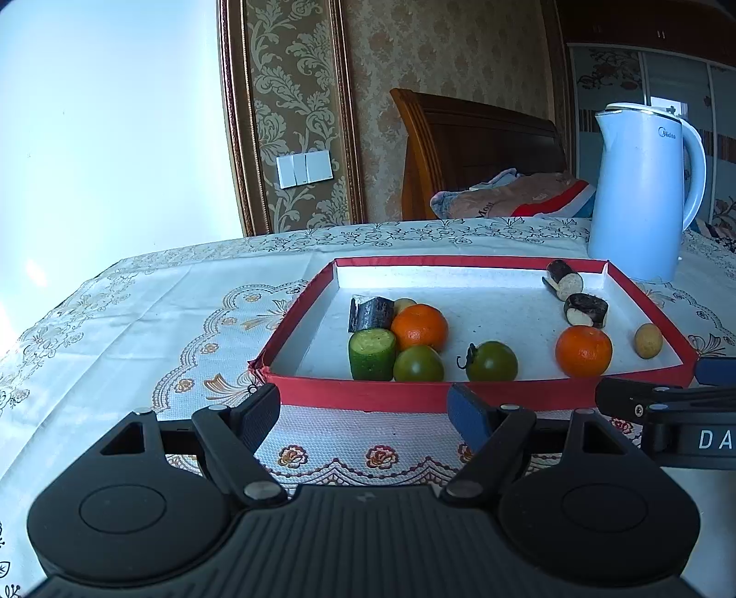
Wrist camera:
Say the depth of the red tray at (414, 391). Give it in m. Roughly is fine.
0.20 m
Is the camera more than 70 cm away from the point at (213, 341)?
no
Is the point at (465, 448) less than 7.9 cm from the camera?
no
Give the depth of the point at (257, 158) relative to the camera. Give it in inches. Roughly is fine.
32 in
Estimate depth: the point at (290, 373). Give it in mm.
250 mm
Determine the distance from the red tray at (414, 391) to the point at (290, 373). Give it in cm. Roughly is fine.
10 cm
